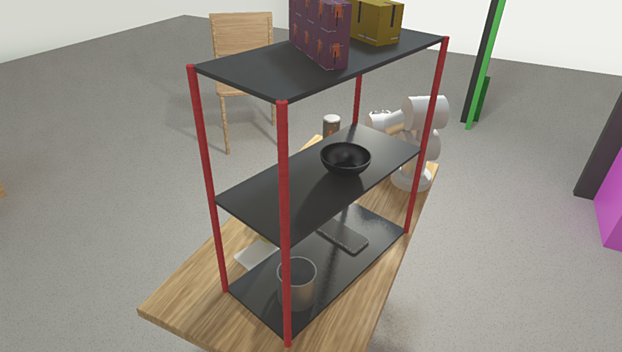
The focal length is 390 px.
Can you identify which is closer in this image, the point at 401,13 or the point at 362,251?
the point at 401,13

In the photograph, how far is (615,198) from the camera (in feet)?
6.60

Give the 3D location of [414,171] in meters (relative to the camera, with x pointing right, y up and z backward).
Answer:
(0.335, 0.016, -1.259)

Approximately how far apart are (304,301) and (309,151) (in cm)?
34.8

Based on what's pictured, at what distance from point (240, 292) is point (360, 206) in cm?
46.1

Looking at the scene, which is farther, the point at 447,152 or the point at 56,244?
the point at 447,152

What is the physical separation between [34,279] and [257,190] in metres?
1.56

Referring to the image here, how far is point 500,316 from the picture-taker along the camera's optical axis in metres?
1.64

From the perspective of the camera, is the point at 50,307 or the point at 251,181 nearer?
the point at 251,181

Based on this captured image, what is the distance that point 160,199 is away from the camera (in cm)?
226.4

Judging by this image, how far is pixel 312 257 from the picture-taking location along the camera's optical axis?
1014 mm

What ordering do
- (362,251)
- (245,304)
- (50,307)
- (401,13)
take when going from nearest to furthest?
(401,13) → (245,304) → (362,251) → (50,307)

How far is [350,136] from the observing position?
3.304ft

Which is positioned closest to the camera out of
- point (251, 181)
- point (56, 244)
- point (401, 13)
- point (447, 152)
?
point (401, 13)

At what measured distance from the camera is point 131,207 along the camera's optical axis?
220.3 centimetres

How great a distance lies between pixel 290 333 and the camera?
0.78 m

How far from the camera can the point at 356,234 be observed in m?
1.08

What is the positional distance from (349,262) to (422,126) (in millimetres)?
462

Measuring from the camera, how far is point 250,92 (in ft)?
1.80

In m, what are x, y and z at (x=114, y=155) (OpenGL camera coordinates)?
(-1.354, 0.144, -2.672)

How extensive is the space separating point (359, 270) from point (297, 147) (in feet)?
6.21

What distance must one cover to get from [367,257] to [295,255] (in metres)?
0.19

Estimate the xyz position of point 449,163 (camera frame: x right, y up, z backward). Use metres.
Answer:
(0.952, 0.088, -2.665)
